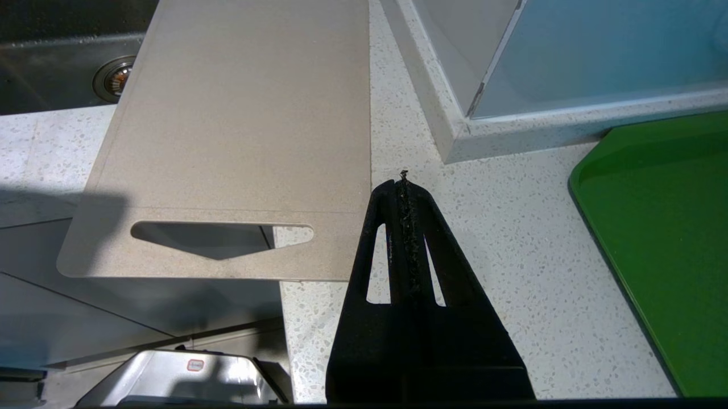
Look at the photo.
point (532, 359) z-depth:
269 mm
